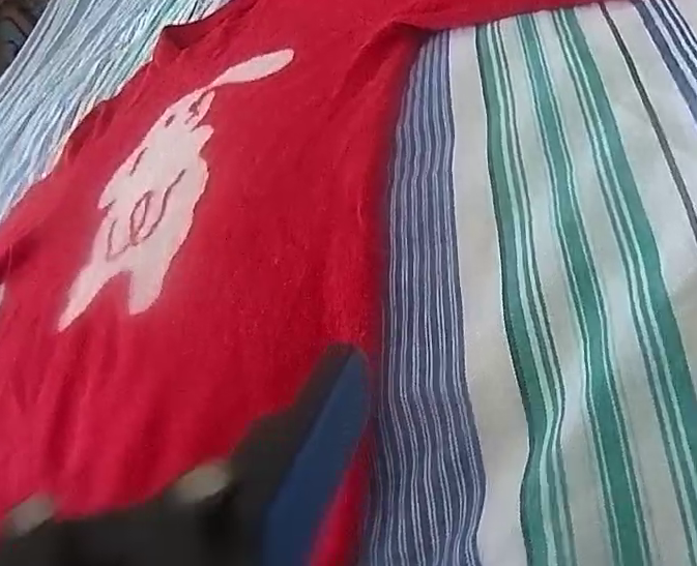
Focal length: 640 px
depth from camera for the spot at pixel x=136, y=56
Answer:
The distance from the camera to the spot at pixel x=136, y=56 is 65.6 cm.
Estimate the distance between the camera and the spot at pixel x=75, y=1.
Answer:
The distance from the camera to the spot at pixel x=75, y=1 is 132.9 cm.
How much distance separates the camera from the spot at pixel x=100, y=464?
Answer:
From the viewpoint of this photo, the spot at pixel x=100, y=464 is 26.0 cm away.
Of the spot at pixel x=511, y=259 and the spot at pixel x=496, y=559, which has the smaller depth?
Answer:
For the spot at pixel x=511, y=259 versus the spot at pixel x=496, y=559, closer to the camera is the spot at pixel x=496, y=559.
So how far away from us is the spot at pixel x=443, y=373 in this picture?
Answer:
Along the camera's viewing axis, the spot at pixel x=443, y=373 is 19.1 cm out.
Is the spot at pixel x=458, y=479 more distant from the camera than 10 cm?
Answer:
Yes
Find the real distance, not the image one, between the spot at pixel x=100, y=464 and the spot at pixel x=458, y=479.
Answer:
Measured in 3D, the distance from the spot at pixel x=100, y=464 to the spot at pixel x=458, y=479 is 16.9 cm.
